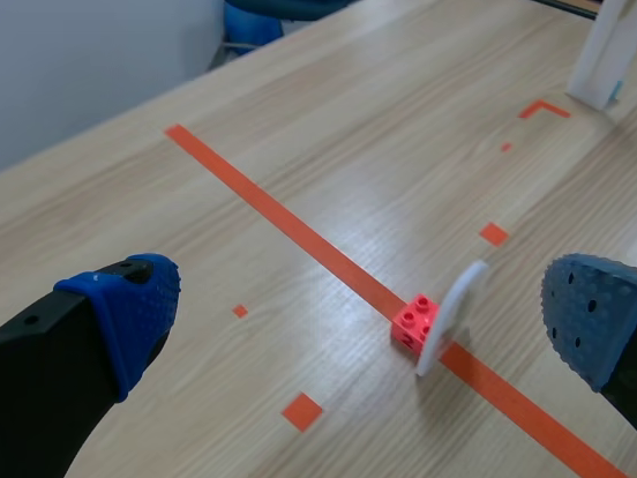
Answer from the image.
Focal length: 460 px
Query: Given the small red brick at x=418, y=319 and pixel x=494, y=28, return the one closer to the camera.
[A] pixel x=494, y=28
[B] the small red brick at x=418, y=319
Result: B
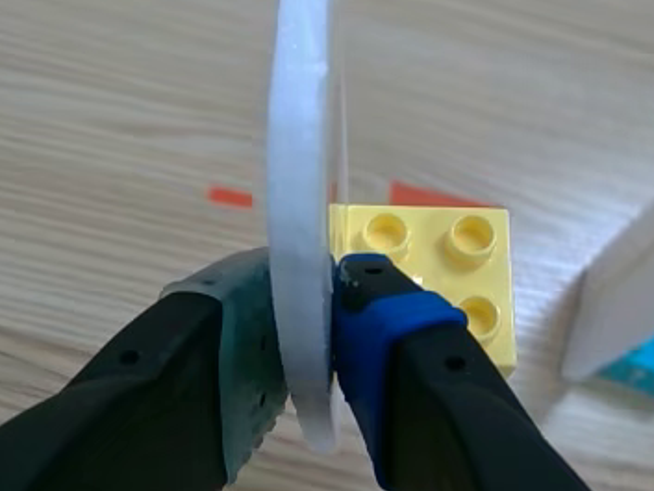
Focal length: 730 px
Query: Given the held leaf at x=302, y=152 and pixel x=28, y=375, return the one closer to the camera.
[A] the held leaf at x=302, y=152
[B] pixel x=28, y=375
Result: A
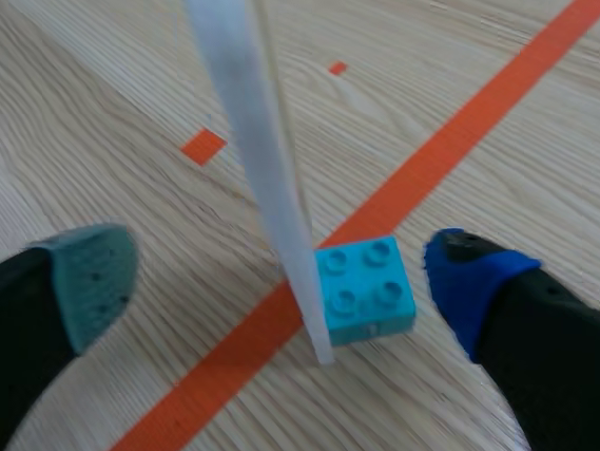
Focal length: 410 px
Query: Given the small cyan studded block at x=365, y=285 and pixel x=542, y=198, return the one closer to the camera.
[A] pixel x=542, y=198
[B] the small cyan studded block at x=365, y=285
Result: B
